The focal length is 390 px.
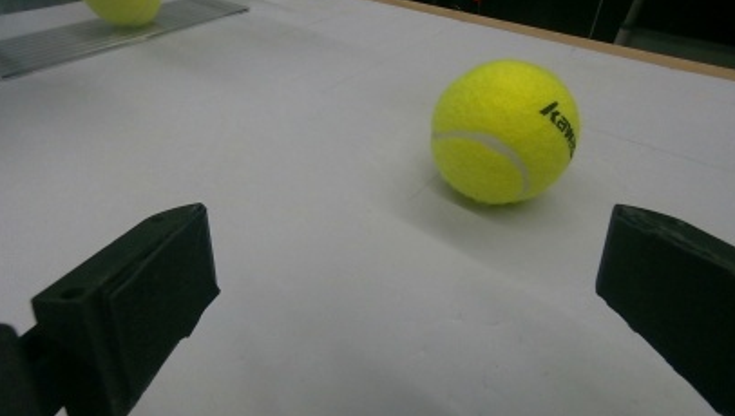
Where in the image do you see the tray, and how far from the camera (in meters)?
[98, 35], 0.371 meters

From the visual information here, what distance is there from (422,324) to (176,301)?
0.316ft

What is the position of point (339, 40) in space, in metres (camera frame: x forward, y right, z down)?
(0.371, -0.026, -0.159)

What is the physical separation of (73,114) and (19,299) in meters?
0.157

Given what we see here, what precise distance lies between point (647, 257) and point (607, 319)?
88mm

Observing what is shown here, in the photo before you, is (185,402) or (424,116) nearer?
(185,402)

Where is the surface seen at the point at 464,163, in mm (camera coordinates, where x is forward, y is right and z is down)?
(169, 42, -19)

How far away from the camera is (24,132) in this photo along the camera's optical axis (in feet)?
0.805

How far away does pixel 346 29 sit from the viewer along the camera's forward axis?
0.395 meters

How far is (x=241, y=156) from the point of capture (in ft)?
0.747

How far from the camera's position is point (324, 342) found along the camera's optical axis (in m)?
0.142

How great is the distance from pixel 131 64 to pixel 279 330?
0.961 ft

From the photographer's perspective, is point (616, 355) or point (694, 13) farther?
point (694, 13)

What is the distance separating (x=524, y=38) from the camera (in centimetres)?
37.9

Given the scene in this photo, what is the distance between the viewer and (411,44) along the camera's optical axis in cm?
36.4

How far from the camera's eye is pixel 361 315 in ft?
0.493

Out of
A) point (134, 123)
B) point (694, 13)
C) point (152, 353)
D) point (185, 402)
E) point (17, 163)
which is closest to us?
point (152, 353)

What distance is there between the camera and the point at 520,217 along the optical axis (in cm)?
19.1
